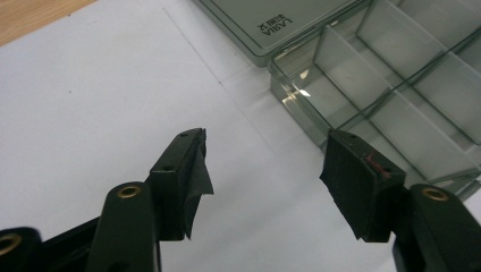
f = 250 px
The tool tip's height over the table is 69mm.
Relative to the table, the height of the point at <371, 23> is 22mm.
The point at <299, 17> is 19mm above the table.
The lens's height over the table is 178mm.
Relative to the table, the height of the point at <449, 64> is 37mm.
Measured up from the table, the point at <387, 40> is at 19mm.
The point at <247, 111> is 0mm above the table.
